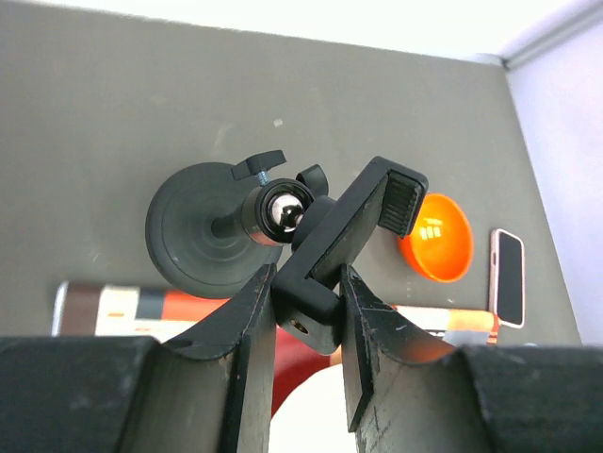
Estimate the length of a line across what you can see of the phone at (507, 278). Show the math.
Actual size ≈ 15.6 cm
Edges: (507, 231), (507, 326)
Apparent size = 326 − 231 = 95 px
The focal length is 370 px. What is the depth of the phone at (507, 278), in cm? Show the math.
Depth = focal length × actual size / apparent size = 370 × 15.6 / 95 = 60.8 cm
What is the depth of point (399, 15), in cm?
54.2
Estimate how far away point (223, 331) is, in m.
0.083
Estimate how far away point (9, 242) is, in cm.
29.4
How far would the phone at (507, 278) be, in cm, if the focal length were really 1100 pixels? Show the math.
Depth = focal length × actual size / apparent size = 1100 × 15.6 / 95 = 180.6 cm
